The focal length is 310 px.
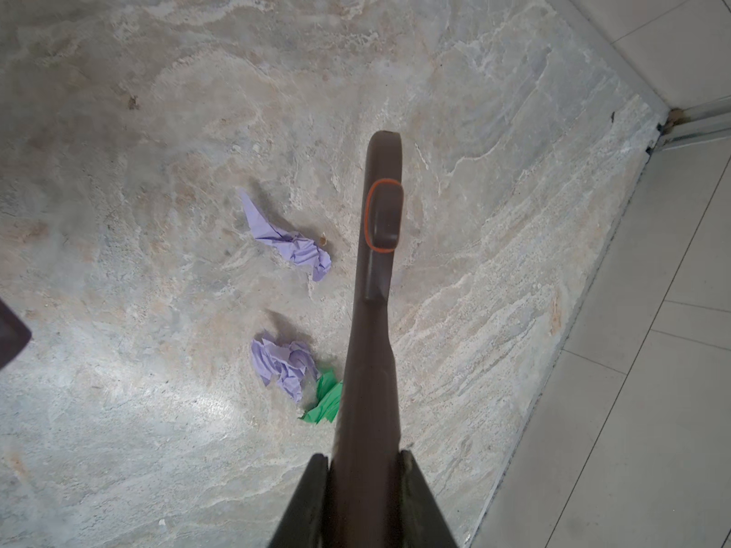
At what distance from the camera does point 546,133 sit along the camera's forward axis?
14.37 inches

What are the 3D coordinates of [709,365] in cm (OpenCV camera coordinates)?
(37.1, 9.3, 34.2)

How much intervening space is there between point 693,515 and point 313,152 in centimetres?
50.0

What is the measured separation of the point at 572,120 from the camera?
373 mm

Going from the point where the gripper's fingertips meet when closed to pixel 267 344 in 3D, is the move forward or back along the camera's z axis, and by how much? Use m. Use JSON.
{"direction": "forward", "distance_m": 0.193}

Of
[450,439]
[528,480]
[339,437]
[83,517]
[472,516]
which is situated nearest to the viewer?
[339,437]

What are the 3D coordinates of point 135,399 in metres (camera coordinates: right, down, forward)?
(-0.207, 0.105, 0.260)

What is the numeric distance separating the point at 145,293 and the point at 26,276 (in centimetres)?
8.1

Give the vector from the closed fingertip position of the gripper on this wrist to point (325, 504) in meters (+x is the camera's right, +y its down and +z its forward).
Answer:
(-0.005, -0.002, -0.016)

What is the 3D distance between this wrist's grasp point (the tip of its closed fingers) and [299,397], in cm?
20.5

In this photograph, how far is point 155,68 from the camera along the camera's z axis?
24.2 cm

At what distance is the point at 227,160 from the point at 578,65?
38.7 cm

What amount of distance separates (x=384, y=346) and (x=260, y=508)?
31.0 centimetres

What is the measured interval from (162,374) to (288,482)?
0.168m

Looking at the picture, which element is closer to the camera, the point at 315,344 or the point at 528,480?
the point at 315,344

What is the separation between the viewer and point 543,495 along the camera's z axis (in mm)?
417

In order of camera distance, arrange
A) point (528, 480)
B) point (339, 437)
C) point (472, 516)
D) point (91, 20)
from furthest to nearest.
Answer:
point (528, 480), point (472, 516), point (91, 20), point (339, 437)

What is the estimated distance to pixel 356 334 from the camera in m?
0.119

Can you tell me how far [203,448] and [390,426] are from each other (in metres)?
0.281

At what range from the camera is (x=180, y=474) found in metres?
0.279

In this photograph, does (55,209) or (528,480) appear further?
(528,480)

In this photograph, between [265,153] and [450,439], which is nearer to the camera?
[265,153]

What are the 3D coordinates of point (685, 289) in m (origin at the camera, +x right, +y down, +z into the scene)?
(0.383, 0.018, 0.385)

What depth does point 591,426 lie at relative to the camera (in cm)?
40.6

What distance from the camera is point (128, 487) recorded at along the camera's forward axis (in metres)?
0.266

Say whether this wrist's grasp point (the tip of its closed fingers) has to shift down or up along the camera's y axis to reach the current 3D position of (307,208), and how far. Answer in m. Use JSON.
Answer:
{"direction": "up", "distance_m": 0.113}

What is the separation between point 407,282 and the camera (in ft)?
1.091
